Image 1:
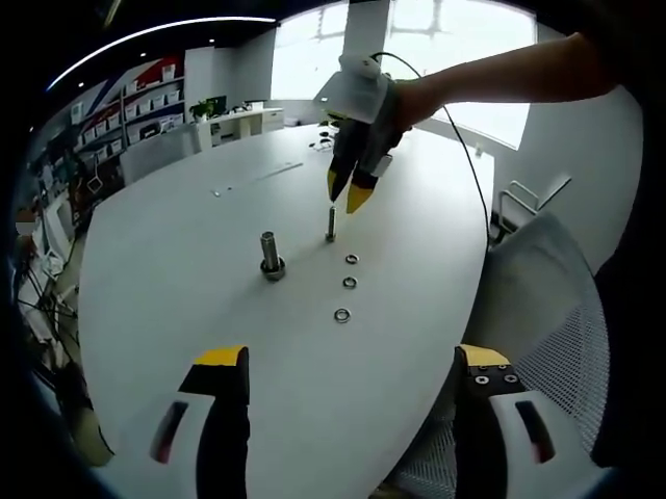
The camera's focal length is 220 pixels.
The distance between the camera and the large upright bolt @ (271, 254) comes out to 27 centimeters.
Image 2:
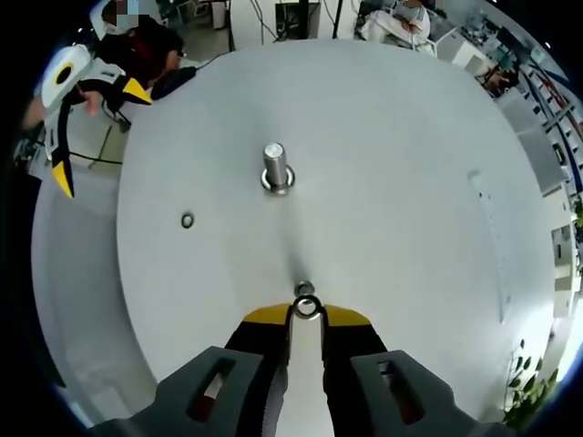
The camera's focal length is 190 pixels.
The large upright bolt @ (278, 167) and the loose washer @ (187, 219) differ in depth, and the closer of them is the large upright bolt.
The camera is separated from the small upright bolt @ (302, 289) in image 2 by 18 centimeters.
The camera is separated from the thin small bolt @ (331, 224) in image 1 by 35 centimeters.
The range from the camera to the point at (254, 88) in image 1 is 328 centimeters.
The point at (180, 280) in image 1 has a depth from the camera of 26 centimeters.
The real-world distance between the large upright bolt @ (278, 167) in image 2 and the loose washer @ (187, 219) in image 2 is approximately 13 centimeters.
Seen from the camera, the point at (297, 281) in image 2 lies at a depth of 19 centimeters.
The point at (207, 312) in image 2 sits 18 centimeters from the camera.
